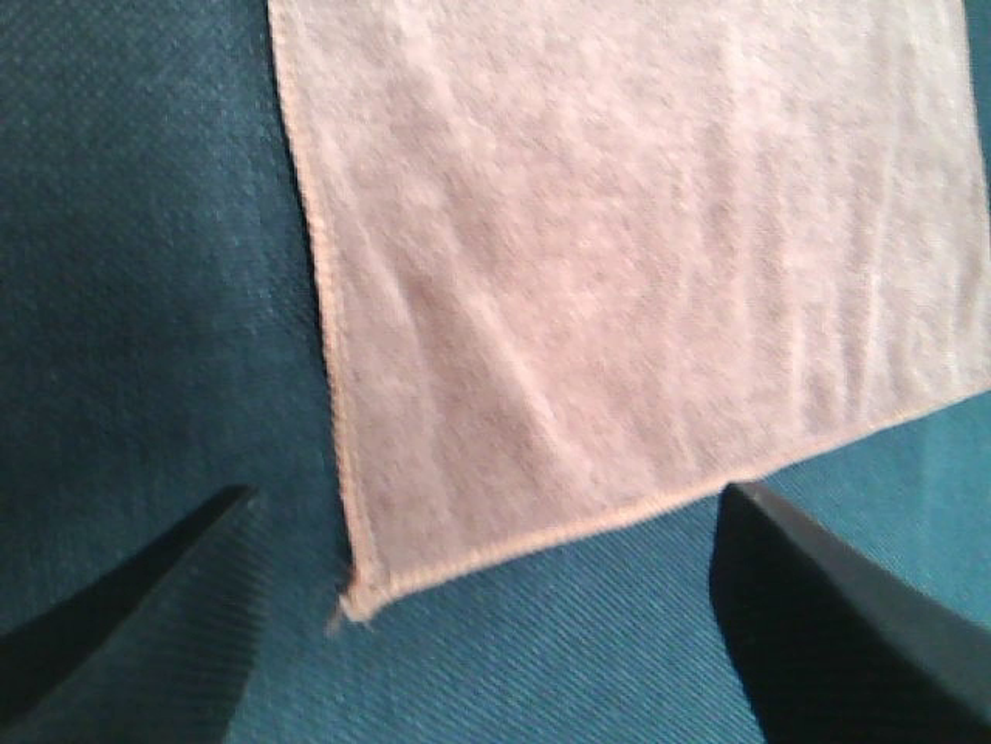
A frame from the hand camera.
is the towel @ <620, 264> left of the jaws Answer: nope
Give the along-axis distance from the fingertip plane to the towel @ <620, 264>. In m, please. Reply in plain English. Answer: Close to 0.104 m.
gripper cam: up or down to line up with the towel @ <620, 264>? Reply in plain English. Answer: That's a move up.
